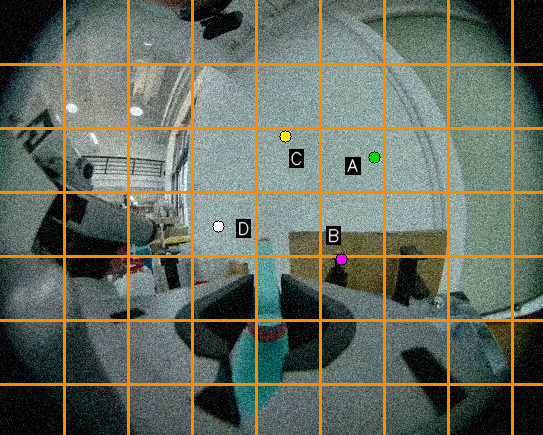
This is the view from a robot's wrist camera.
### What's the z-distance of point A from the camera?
36.3 centimetres.

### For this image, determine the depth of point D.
109.6 centimetres.

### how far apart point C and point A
42.8 centimetres.

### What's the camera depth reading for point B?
36.5 centimetres.

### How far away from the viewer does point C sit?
59.8 centimetres.

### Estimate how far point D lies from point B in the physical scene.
101.1 centimetres.

